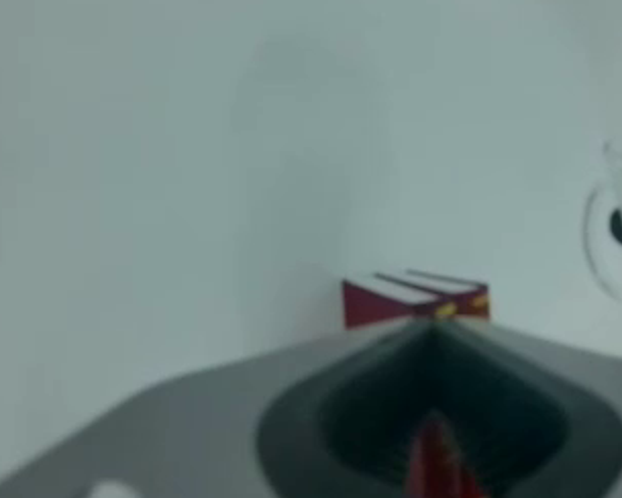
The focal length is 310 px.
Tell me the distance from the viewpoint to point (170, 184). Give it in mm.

356

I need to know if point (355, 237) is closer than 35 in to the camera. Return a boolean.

true

